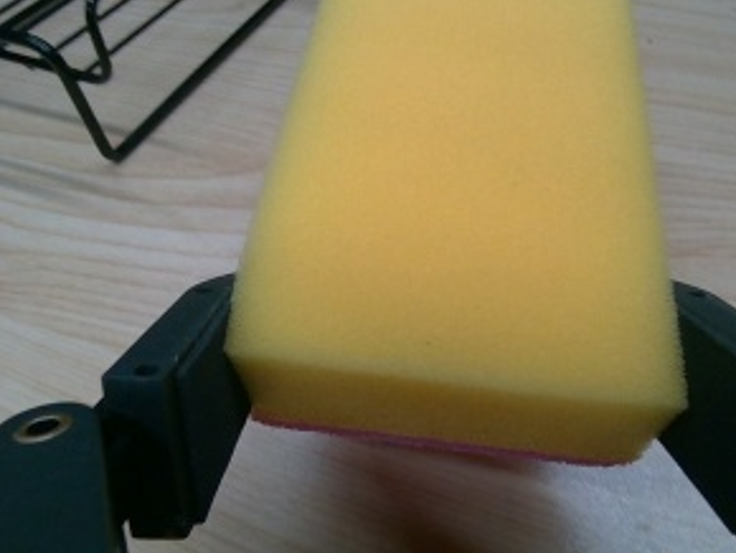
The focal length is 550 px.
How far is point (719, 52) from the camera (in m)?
0.23
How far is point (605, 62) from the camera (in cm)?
10.0
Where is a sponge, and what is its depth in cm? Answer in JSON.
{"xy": [453, 310], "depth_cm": 7.7}
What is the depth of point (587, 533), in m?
0.12
